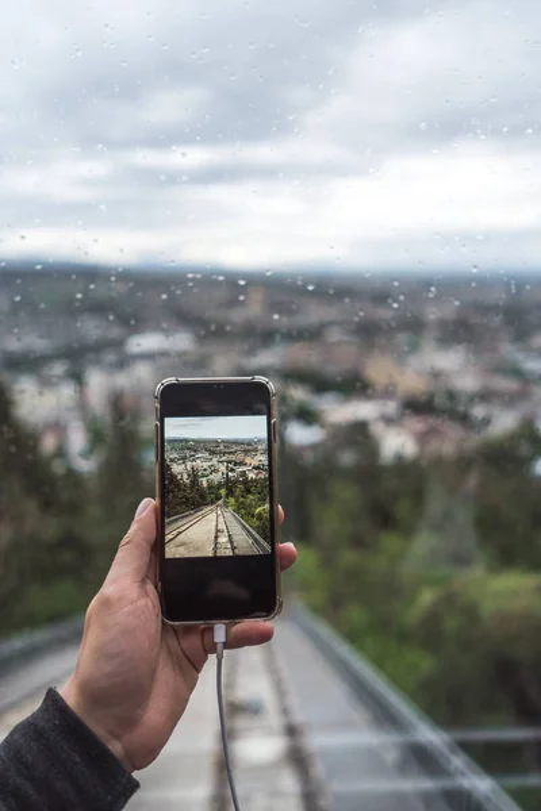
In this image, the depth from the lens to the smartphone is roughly 923 millimetres.
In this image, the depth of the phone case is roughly 922 millimetres.
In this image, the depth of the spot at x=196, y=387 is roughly 937 millimetres.
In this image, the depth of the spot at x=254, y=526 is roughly 917 millimetres.
